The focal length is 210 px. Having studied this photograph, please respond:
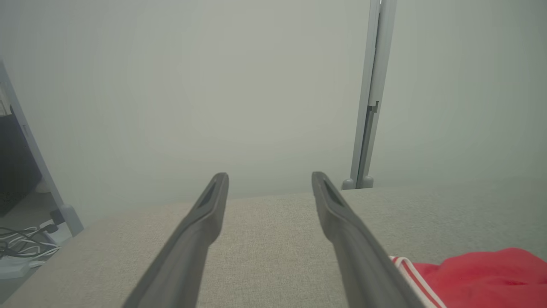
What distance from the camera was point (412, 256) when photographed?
0.263m

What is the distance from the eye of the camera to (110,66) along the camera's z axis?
52.3 centimetres

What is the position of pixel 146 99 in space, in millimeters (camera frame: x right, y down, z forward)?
(-350, -176, 565)

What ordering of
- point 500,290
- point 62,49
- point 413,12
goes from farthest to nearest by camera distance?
point 413,12
point 62,49
point 500,290

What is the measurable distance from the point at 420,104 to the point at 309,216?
1.960 feet

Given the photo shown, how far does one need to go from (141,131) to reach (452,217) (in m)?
0.746

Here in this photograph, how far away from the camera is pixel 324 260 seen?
0.268 metres

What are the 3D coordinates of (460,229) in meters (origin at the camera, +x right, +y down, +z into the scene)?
(0.283, 0.100, 0.308)

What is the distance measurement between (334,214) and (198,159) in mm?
623

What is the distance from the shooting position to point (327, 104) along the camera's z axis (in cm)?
64.2

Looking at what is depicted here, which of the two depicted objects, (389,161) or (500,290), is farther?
(389,161)

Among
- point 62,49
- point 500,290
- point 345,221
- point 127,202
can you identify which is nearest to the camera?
point 345,221

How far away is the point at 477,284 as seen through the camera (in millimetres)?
184

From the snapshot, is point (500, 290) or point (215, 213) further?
point (500, 290)

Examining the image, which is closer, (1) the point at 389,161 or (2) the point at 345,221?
(2) the point at 345,221

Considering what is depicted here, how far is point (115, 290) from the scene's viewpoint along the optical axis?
0.792 ft

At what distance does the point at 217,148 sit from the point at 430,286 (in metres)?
0.577

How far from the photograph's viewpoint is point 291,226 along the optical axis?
336mm

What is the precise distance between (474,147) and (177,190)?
3.506 feet

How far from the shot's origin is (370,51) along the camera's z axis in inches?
23.85

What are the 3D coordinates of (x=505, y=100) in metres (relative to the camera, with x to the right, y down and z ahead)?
(0.809, -0.219, 0.690)

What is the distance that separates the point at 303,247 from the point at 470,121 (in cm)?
81.5

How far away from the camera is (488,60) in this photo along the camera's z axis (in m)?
0.636
